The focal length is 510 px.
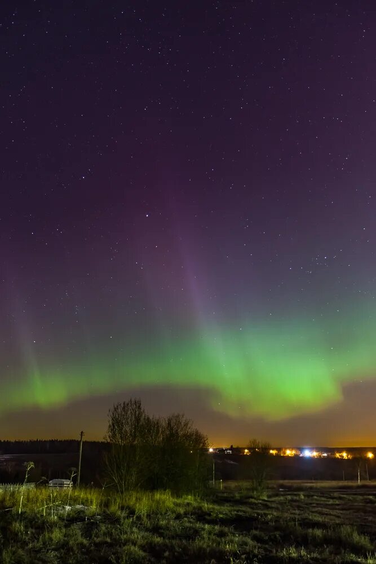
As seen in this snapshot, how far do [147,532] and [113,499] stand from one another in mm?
6931

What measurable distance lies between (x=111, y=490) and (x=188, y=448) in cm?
1264

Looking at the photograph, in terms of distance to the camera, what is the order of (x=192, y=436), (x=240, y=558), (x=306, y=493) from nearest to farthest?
(x=240, y=558), (x=192, y=436), (x=306, y=493)

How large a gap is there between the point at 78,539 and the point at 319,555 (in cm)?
654

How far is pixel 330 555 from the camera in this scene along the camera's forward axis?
13891 mm

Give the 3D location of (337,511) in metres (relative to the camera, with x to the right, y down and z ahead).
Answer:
(9.43, 14.45, 31.97)

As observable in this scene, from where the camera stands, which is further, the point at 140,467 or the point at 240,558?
the point at 140,467

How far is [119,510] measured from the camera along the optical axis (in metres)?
20.0

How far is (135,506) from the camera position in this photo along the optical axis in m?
21.2

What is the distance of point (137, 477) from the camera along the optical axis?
28.2m

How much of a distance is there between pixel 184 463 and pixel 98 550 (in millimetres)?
24417

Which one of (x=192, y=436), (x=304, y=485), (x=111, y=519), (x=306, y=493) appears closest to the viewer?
(x=111, y=519)

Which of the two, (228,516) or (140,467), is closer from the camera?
(228,516)

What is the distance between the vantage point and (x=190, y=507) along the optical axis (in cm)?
2525

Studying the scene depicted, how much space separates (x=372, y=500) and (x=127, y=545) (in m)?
35.4

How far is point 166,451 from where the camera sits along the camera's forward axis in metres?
36.0

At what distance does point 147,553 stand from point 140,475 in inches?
634

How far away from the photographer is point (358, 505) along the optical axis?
1486 inches

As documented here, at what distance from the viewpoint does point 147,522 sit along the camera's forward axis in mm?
17641

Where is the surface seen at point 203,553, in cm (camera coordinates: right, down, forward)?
(41, 706, 1322)

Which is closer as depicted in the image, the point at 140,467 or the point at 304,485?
the point at 140,467

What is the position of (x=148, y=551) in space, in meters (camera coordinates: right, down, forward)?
(-1.05, 7.17, 13.51)

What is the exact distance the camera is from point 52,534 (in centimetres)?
1372
